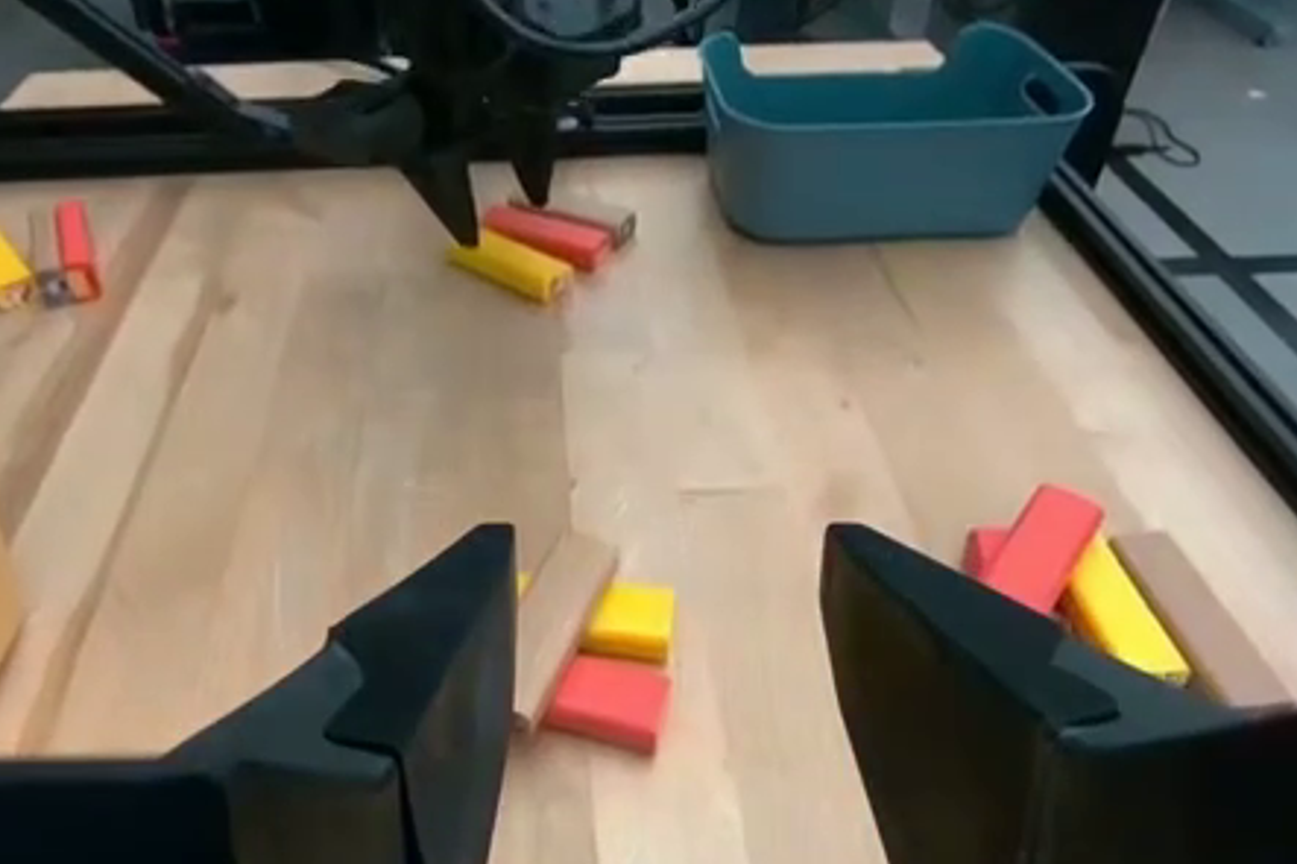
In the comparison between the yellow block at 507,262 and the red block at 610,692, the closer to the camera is the red block.
